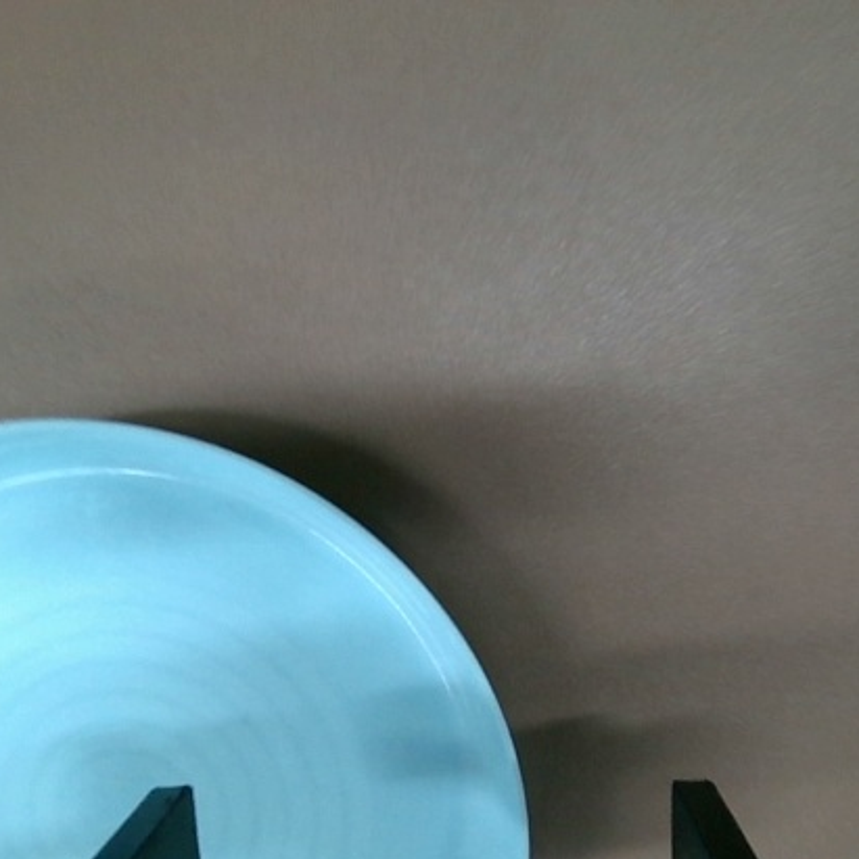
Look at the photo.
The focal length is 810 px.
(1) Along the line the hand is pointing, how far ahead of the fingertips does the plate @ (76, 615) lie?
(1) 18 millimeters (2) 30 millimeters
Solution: 1
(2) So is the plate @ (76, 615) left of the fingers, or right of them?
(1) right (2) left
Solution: 2
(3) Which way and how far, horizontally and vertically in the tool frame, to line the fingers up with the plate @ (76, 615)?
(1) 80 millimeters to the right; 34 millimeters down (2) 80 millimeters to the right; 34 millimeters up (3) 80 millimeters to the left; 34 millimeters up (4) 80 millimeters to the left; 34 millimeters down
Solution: 3
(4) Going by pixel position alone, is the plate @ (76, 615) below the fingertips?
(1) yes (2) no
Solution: 2
